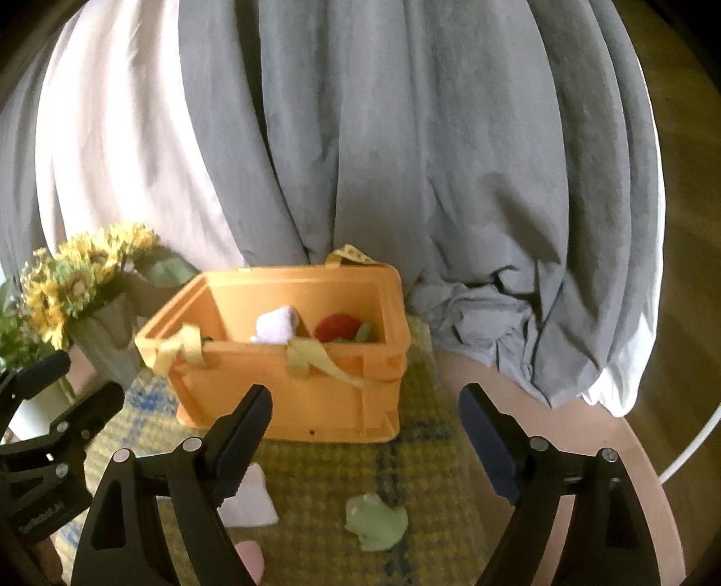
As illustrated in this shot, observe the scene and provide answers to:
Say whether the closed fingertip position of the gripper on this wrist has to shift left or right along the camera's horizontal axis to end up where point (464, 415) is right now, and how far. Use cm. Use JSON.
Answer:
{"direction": "right", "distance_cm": 3.9}

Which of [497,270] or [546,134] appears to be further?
[497,270]

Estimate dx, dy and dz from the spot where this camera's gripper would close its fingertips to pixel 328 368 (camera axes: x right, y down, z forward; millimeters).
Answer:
(-29, 9, 84)

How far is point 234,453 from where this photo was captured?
71 millimetres

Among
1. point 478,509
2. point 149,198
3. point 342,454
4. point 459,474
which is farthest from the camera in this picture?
point 149,198

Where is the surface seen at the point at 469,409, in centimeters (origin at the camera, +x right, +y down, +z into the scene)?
(4.0, 3.8, 9.6)

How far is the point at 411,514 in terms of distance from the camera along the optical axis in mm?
215

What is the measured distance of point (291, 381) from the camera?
25.3 centimetres

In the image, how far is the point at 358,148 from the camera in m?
0.294

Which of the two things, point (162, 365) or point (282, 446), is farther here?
point (282, 446)

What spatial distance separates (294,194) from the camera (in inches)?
13.54

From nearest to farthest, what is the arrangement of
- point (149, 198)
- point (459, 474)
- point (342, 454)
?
point (459, 474)
point (342, 454)
point (149, 198)

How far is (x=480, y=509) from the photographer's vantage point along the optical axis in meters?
0.212

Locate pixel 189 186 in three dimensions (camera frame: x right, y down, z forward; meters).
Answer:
(-0.299, -0.211, 0.372)

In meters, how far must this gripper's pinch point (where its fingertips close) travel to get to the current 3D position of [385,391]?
0.151

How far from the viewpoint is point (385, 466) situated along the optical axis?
0.267 meters

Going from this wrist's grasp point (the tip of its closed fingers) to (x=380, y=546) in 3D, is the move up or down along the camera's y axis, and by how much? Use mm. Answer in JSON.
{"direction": "down", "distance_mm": 180}

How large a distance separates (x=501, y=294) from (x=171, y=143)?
61.4 centimetres

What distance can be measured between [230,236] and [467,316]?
1.418ft

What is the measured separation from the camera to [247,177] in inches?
12.31

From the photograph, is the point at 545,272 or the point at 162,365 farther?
the point at 545,272

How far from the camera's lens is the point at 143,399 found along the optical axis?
1.040 feet

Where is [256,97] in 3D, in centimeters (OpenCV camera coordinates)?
(-14.4, -28.6, 27.1)

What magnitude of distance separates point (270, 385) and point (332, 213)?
0.244 m

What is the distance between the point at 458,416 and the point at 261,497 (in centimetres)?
25.5

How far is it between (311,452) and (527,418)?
0.288 metres

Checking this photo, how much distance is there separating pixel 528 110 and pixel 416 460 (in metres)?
0.412
